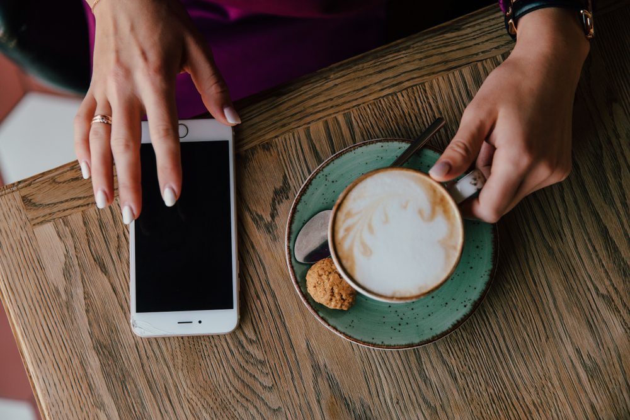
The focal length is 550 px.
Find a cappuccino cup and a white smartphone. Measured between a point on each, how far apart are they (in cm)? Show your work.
Cappuccino cup: at (399, 232), depth: about 32.9 cm
White smartphone: at (188, 238), depth: about 38.1 cm
Difference in the image plane: about 13.9 cm
Depth difference = 38.1 - 32.9 = 5.2 cm
Straight-line distance = sqrt(difference in the image plane^2 + depth difference^2) = sqrt(13.9^2 + 5.2^2) = 14.8 cm
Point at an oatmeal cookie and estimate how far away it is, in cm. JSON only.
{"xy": [329, 286], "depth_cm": 34.8}
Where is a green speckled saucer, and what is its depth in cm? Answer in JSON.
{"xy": [371, 310], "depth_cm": 36.0}
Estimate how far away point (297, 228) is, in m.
0.365
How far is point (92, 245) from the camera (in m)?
0.385
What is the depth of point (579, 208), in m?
0.377
